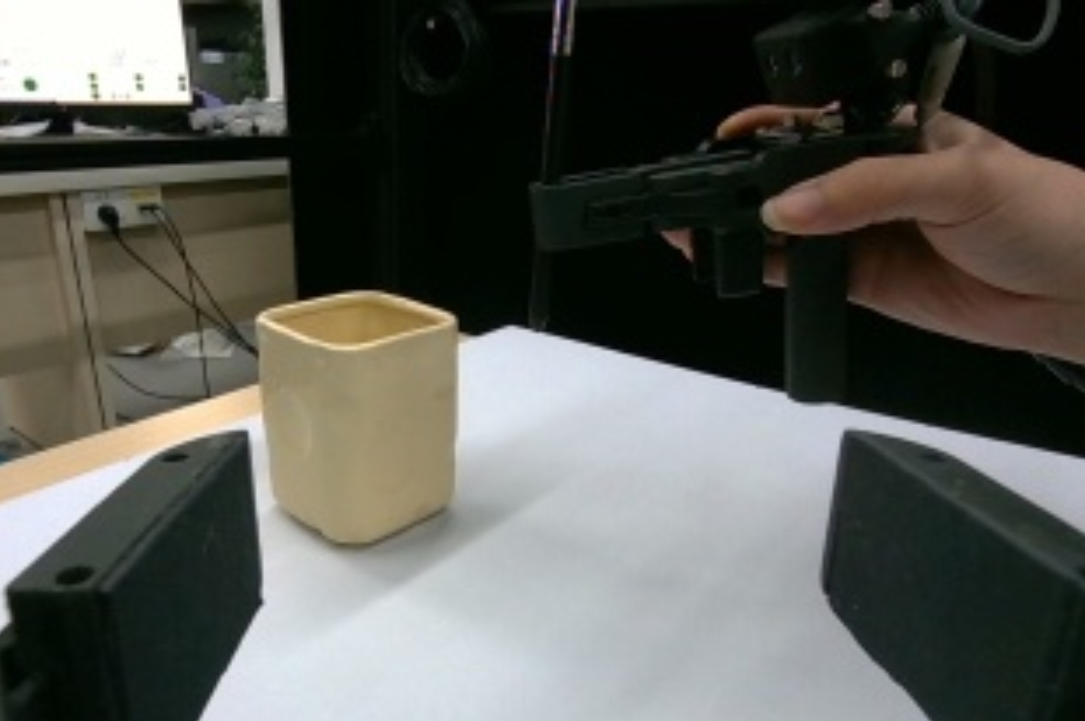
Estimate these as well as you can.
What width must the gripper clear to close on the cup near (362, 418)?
9.6 centimeters
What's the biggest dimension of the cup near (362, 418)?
13.8 centimeters
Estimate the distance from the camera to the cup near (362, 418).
34.8 centimeters
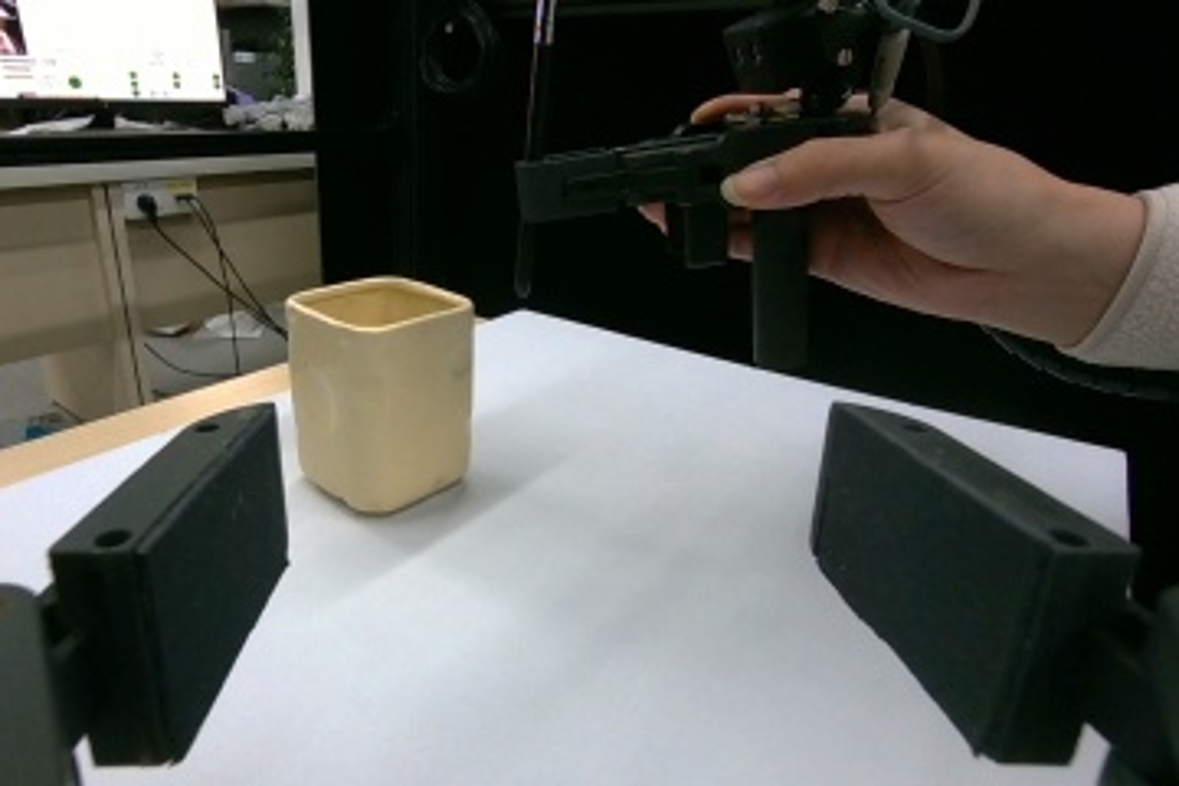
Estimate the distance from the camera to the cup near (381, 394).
34.9 centimeters
